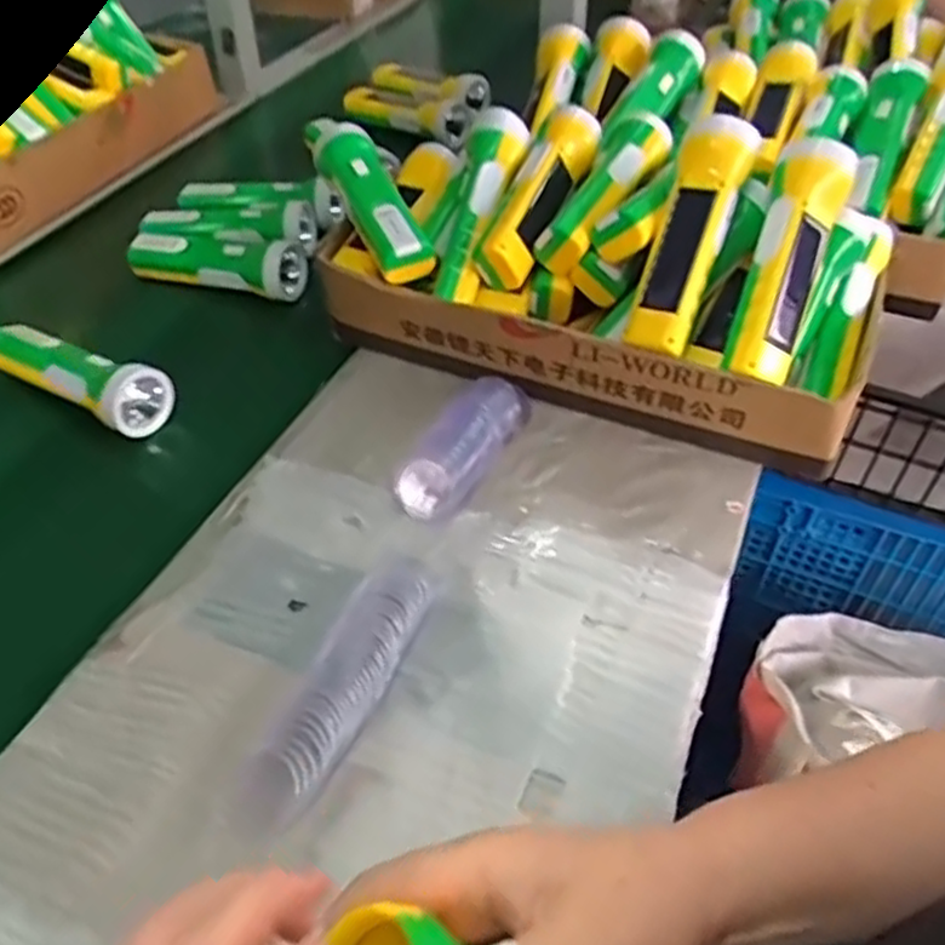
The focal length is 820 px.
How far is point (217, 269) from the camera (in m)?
0.73
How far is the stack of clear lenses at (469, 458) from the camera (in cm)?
57.7
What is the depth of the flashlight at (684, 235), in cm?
56.1
